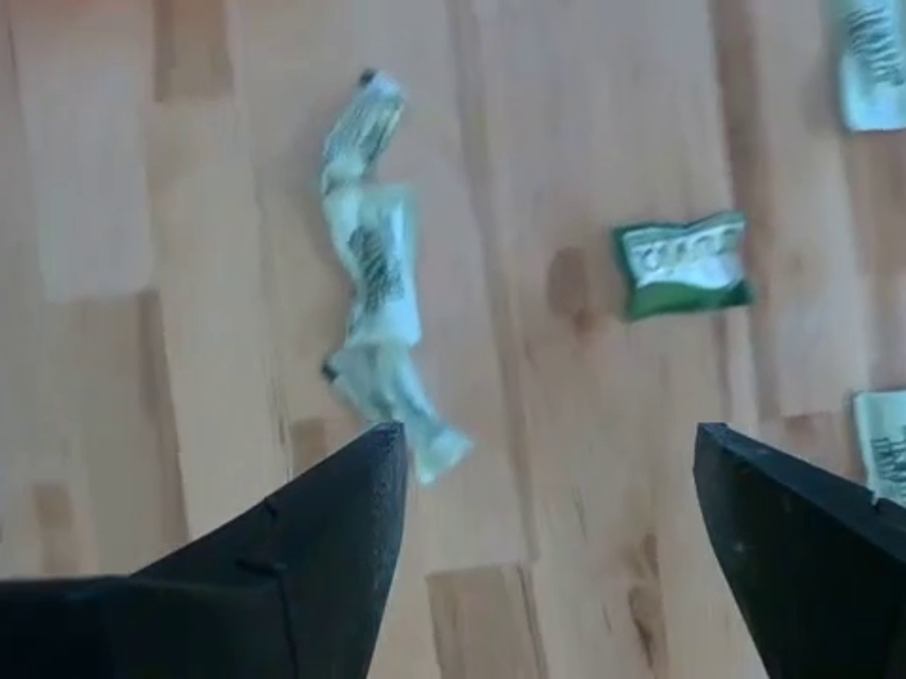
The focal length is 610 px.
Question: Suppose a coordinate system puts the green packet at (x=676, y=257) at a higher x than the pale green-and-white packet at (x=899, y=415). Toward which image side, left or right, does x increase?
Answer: left

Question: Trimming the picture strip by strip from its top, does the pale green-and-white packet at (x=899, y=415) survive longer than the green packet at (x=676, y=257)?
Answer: yes

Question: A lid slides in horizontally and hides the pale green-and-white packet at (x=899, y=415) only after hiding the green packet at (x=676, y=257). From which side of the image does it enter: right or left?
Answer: left

